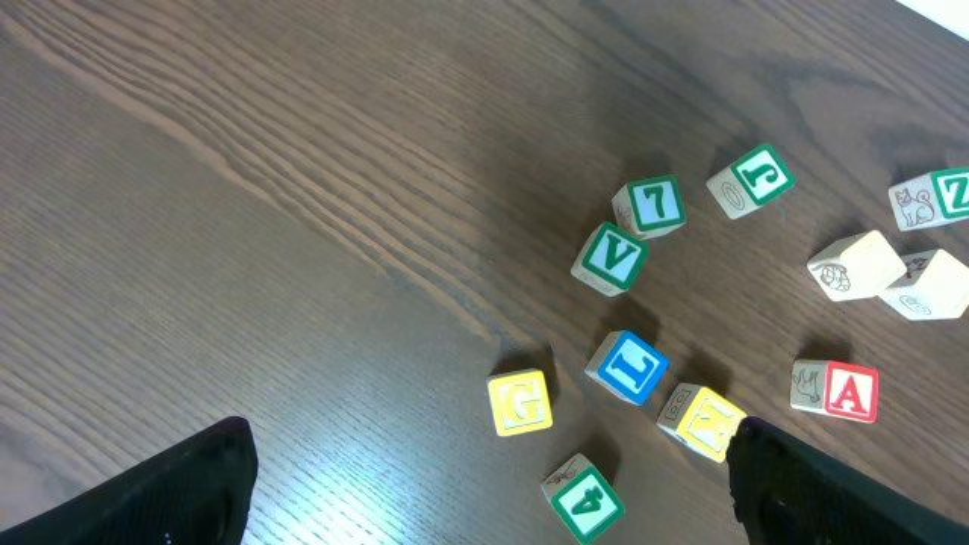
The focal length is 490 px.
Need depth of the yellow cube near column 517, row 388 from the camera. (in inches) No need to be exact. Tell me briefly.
The yellow cube near column 517, row 388 is at a depth of 10 inches.
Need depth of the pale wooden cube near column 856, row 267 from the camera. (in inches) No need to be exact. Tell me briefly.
The pale wooden cube near column 856, row 267 is at a depth of 11 inches.
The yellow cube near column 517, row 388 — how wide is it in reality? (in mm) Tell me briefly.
Width-wise, the yellow cube near column 517, row 388 comes in at 30 millimeters.
